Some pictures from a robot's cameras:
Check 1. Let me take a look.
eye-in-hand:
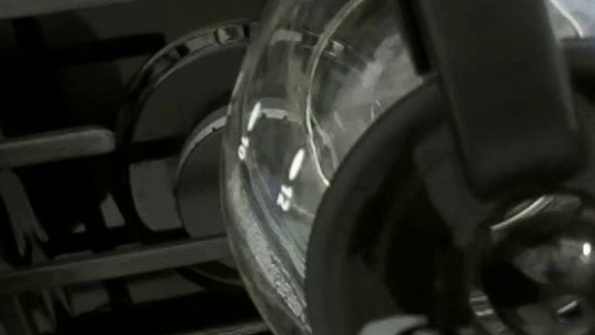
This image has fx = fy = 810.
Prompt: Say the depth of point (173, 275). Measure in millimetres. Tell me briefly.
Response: Somewhere near 364 millimeters.

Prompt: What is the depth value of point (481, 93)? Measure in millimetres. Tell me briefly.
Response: That's 141 millimeters.

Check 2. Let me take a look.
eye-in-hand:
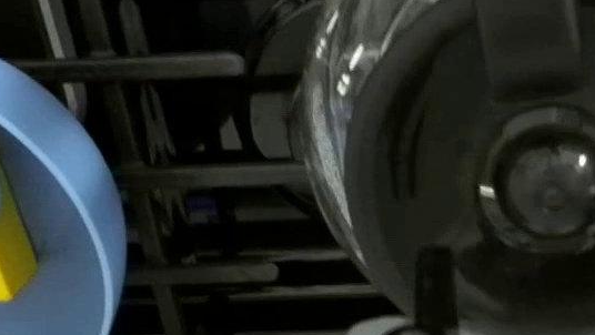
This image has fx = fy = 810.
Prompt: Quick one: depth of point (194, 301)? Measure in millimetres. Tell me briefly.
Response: Approximately 431 millimeters.

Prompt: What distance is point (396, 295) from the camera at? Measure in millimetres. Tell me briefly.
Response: That's 218 millimeters.

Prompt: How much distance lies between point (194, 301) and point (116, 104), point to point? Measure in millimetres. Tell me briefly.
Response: Straight line: 114 millimeters.

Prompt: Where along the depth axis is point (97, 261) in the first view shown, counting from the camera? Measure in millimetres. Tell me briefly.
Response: Maybe 335 millimeters.

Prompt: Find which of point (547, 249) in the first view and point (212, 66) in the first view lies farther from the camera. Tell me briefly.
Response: Point (212, 66) in the first view is further away.

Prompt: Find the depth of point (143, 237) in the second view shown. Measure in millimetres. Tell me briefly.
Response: I'd say 403 millimeters.

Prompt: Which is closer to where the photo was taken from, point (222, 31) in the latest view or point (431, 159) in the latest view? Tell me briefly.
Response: Looks like point (431, 159) in the latest view.

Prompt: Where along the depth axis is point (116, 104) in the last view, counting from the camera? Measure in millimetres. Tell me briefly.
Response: Maybe 374 millimeters.

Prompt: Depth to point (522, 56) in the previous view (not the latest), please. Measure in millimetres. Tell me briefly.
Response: Approximately 138 millimeters.

